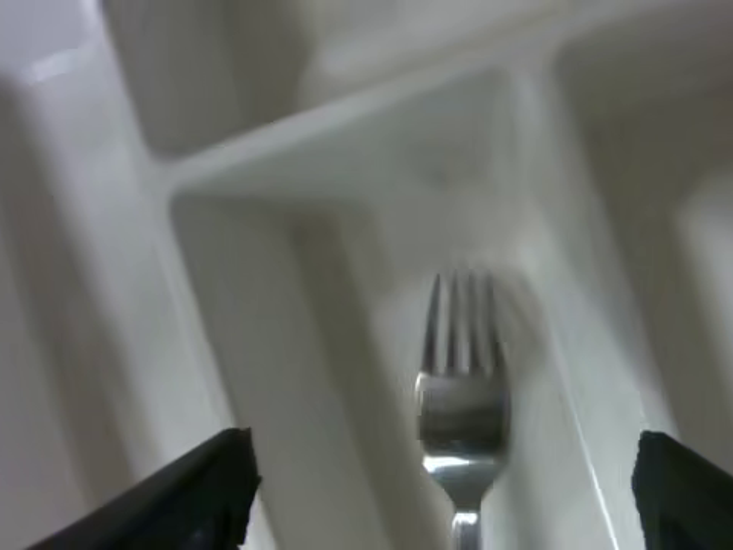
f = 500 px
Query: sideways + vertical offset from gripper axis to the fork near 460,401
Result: 0.006 meters to the right, 0.024 meters down
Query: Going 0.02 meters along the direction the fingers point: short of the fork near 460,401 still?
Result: yes
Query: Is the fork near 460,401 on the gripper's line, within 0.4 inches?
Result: no
